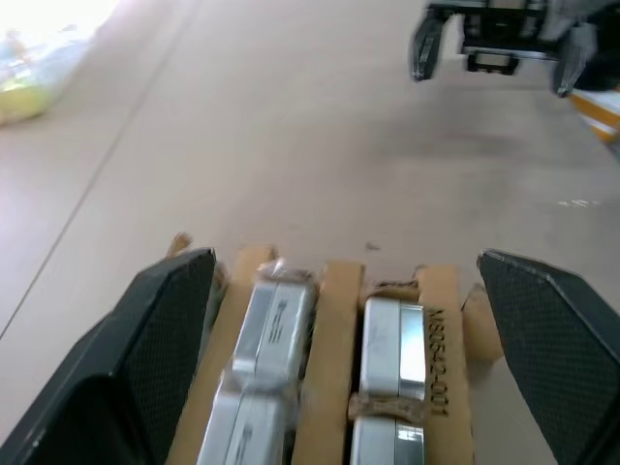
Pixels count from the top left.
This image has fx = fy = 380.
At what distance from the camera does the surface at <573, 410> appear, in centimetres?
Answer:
6.7 cm
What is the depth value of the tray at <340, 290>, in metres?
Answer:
0.176 m
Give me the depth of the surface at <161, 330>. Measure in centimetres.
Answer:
6.8 cm
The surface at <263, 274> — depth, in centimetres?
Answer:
16.9 cm
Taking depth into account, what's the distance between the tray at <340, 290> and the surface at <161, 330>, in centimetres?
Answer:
11.5 cm
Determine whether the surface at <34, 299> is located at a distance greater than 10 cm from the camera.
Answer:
Yes
